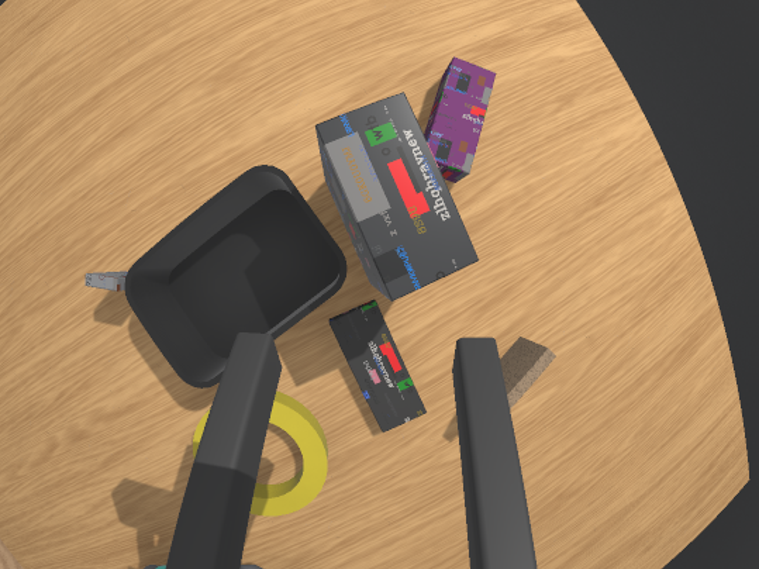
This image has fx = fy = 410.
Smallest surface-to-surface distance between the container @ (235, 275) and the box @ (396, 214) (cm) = 1
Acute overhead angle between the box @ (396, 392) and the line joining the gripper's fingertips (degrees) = 66
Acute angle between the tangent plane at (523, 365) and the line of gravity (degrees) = 1
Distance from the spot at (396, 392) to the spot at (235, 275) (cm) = 16
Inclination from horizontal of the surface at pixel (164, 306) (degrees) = 90
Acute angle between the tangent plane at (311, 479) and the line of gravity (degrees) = 90
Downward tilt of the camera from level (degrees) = 84
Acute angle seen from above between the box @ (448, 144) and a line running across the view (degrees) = 74
